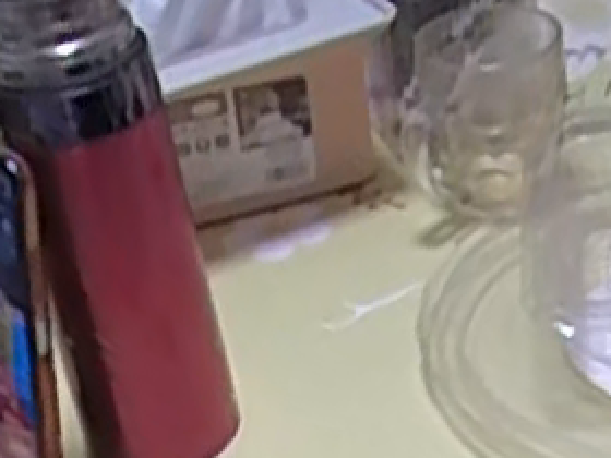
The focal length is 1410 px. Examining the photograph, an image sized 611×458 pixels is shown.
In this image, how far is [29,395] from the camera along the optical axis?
56.0cm

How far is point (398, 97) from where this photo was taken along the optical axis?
795mm

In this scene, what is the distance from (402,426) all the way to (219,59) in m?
0.237

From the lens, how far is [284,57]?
736 mm

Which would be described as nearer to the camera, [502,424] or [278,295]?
[502,424]

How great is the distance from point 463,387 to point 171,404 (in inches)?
4.93

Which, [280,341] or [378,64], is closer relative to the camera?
[280,341]

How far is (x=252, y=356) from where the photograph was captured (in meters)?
0.656

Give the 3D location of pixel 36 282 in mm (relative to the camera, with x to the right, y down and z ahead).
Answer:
(-101, 20, 538)

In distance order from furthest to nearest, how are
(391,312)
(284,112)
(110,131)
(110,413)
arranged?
1. (284,112)
2. (391,312)
3. (110,413)
4. (110,131)

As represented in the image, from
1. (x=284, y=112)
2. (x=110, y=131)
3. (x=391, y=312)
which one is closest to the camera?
(x=110, y=131)

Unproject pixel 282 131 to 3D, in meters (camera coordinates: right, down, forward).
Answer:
(-0.012, -0.052, 0.754)

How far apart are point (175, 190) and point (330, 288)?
15.3 cm

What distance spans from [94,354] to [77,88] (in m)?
0.116

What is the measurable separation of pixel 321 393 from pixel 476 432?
0.245 feet

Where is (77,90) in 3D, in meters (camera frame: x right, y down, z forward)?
(-0.085, -0.052, 0.531)

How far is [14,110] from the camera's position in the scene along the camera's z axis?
533 mm

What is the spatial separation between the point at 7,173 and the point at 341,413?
0.606ft

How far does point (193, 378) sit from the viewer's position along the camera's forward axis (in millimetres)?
605

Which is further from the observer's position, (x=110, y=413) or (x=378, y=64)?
(x=378, y=64)

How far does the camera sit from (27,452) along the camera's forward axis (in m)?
0.572

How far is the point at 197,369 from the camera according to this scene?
0.605 meters

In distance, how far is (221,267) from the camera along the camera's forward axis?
2.406ft
